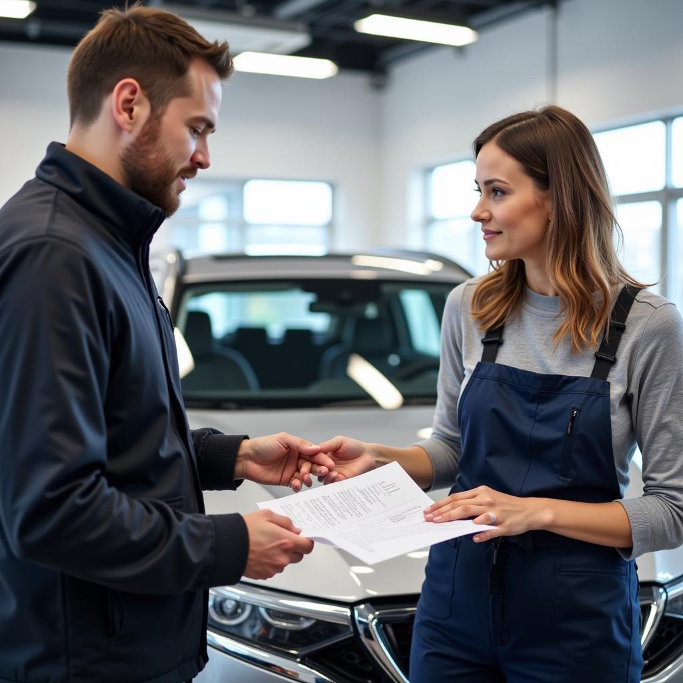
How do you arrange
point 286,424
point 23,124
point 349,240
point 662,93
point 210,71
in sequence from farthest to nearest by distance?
point 349,240, point 23,124, point 662,93, point 286,424, point 210,71

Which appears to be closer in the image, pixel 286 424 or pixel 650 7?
pixel 286 424

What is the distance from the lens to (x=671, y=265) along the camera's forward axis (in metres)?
8.23

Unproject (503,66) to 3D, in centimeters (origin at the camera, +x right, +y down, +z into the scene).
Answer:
(179, -305, 984)

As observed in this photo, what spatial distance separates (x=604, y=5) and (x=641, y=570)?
769 cm

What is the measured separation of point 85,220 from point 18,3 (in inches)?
301

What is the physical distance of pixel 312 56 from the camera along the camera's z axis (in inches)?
456

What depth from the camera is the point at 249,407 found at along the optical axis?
2949mm

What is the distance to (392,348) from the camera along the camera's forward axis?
3.83m

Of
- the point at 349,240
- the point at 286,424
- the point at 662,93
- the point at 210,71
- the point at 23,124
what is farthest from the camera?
the point at 349,240

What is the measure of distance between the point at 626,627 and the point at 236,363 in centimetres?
190

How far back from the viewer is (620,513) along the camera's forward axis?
5.28 feet

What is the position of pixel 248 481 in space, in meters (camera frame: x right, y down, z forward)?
(-0.25, 0.37, 2.35)

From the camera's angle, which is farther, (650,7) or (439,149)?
(439,149)

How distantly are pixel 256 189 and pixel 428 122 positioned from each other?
8.16 ft

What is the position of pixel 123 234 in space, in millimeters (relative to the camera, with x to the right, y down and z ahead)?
(-333, -164, 1361)

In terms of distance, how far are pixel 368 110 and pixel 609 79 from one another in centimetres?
446

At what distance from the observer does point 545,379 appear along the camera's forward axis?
1.68 m

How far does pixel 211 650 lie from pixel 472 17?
30.6 feet

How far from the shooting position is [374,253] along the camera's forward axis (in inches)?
149

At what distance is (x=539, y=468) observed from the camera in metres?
1.66

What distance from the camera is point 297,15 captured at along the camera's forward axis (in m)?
9.93

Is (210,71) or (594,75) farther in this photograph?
(594,75)
